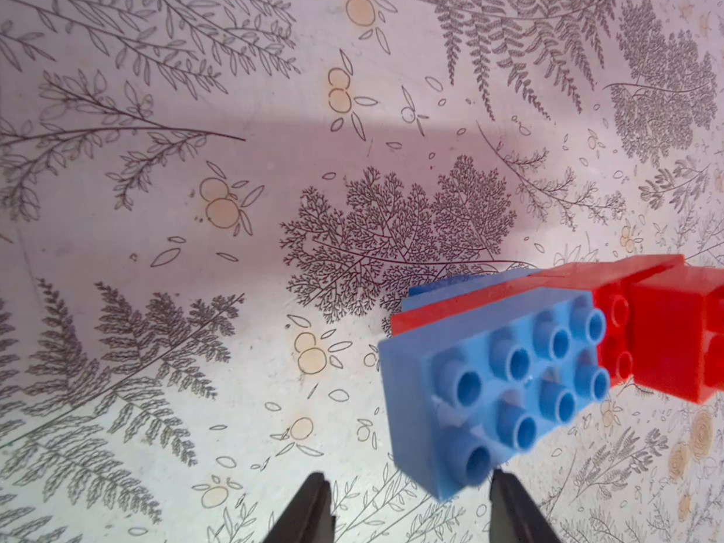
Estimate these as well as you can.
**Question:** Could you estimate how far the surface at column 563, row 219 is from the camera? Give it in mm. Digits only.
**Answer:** 217

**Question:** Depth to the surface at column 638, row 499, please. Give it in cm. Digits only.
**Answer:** 26.2

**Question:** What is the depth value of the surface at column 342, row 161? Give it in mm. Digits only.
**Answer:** 162

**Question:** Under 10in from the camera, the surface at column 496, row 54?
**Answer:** Yes.

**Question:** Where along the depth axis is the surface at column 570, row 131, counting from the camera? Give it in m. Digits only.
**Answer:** 0.218

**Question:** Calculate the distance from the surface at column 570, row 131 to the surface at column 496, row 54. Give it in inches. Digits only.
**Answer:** 2.6

